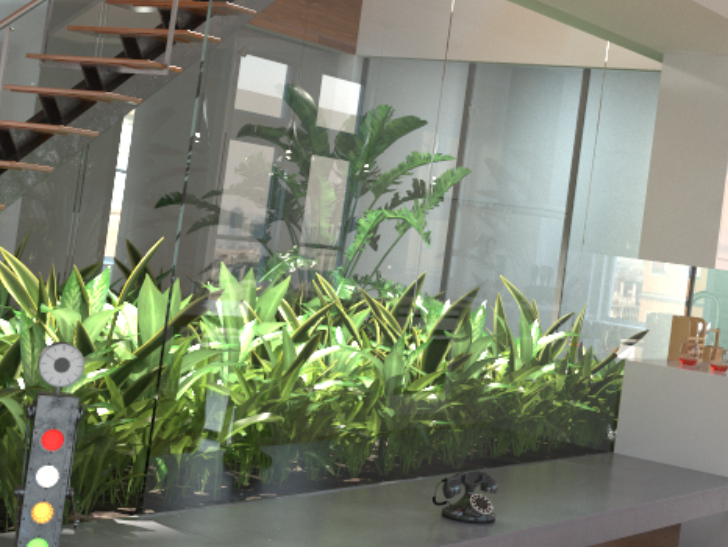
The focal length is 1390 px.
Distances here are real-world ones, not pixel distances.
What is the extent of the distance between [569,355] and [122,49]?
276 centimetres

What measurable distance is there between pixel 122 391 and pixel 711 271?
3.65m

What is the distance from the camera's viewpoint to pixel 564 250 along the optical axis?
5.89 metres

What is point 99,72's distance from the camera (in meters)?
6.14

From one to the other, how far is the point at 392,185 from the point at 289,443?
96cm

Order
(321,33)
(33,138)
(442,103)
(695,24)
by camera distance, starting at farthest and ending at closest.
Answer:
(33,138), (695,24), (442,103), (321,33)

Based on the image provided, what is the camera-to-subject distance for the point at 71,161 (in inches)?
272

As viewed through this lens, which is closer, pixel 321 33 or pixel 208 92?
pixel 208 92

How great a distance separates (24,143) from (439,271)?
1.89 metres

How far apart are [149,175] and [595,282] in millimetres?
2484

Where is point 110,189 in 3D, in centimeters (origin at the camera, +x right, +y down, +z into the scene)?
(-126, -42, 711)

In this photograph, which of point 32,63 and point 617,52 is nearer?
point 617,52

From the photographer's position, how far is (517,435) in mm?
5770

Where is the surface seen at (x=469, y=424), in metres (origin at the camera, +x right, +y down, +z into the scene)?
(0.42, 0.59, 5.47)

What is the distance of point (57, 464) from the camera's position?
3.30m

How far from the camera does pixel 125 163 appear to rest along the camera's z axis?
23.5 feet

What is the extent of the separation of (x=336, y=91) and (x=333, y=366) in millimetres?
929

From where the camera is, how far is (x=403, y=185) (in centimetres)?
494

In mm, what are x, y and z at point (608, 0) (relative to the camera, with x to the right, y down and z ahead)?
(942, -1055, 5254)

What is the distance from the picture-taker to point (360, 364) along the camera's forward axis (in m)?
4.87

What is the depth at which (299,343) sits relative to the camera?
4.61m

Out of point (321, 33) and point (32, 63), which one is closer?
point (321, 33)

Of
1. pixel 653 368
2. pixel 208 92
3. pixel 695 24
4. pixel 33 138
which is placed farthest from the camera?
pixel 653 368
